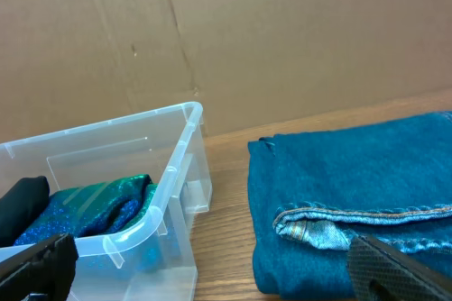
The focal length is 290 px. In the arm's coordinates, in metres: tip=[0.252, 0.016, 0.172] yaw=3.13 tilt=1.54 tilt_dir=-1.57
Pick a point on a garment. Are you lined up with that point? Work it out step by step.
Garment: pixel (10, 215)
Where the gripper would land if it went straight down: below the image
Gap right in the image ≈ -0.295 m
Gap up in the image ≈ 0.220 m
Image right, in the arm's axes = (cos(yaw), sin(yaw)) = (cos(3.13), sin(3.13)) = (-1.000, 0.012)
Image up, in the arm's axes = (-sin(yaw), cos(yaw)) = (-0.012, -1.000)
Move = gap right · image right + gap up · image up = -0.295 · (-1.000, 0.012) + 0.220 · (-0.012, -1.000) = (0.292, -0.224) m
New position = tip + move = (0.252, 0.016) + (0.292, -0.224) = (0.544, -0.208) m
Distance to move = √(0.292² + (-0.224)²) = 0.368 m
Lined up (within 0.02 m)? 0.368 ≥ 0.02, so no
